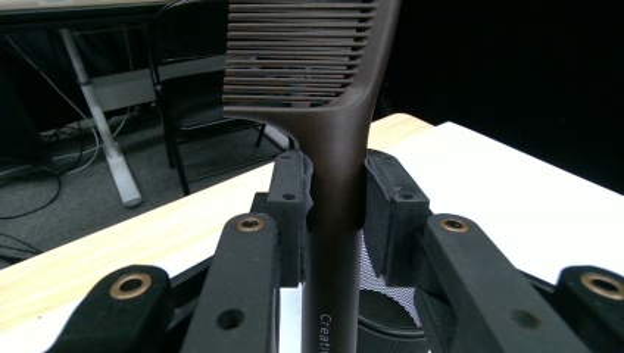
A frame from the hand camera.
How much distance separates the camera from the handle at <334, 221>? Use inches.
4.0 in
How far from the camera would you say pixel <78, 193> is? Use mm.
1320 mm
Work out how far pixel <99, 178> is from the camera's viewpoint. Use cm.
140.2 cm
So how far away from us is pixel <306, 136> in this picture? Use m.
0.099 m
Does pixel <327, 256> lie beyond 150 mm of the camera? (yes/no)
no
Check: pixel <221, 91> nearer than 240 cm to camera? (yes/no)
yes
